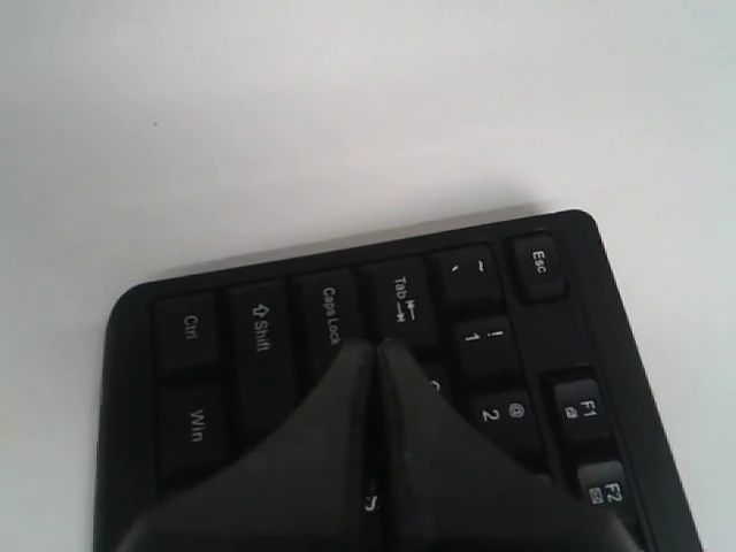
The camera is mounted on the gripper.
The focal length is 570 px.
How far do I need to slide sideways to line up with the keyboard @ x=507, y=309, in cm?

Right 3.6 cm

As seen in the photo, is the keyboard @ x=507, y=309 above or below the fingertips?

Above

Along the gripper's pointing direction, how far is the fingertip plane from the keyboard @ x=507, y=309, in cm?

Approximately 3.4 cm

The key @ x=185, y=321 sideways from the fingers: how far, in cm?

Left 4.9 cm

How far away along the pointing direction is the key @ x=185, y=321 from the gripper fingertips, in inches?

Approximately 1.4 in

